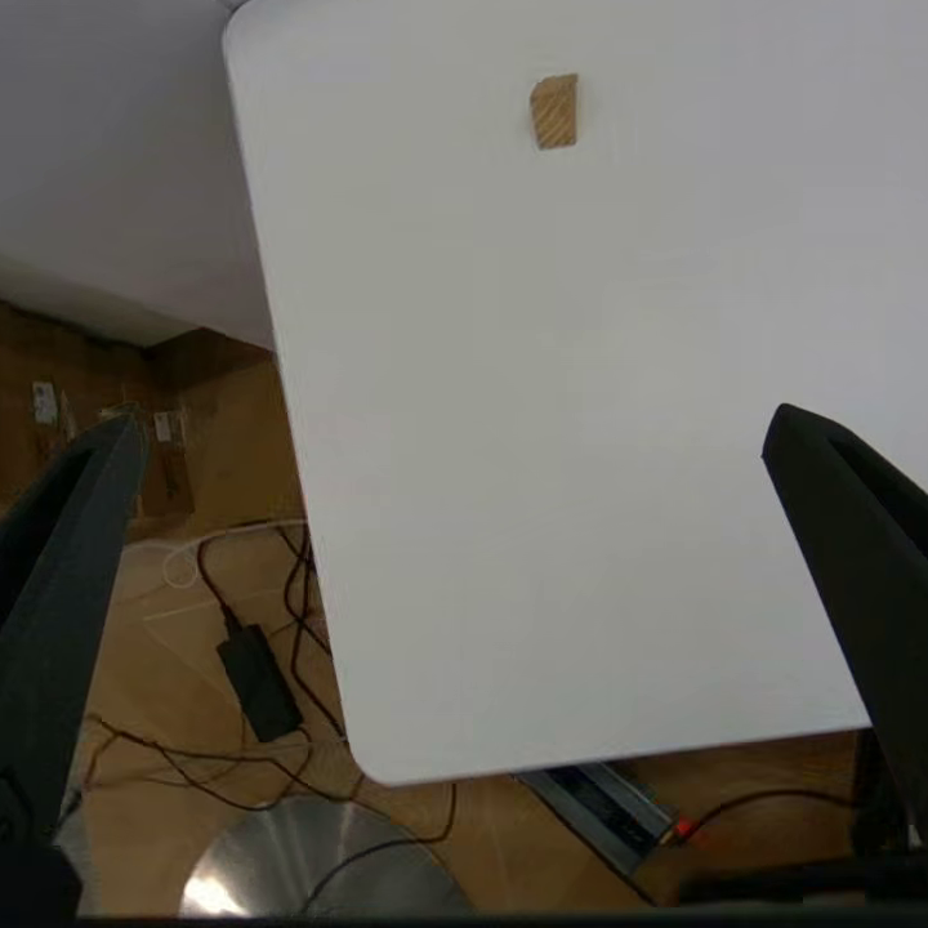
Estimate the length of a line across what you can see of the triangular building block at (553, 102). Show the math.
True size ~ 4.5 cm
Edges: (552, 76), (556, 149)
Apparent size = sqrt((556 - 552)**2 + (149 - 76)**2) = 73 px
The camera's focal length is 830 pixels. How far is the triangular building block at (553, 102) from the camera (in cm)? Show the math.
Distance = focal length * true size / apparent size = 830 * 4.5 / 73 = 51.2 cm
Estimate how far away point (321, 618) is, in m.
1.429
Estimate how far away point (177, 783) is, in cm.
152.2
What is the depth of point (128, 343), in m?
1.468
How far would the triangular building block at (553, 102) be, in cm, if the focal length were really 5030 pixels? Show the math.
Distance = focal length * true size / apparent size = 5030 * 4.5 / 73 = 310.1 cm
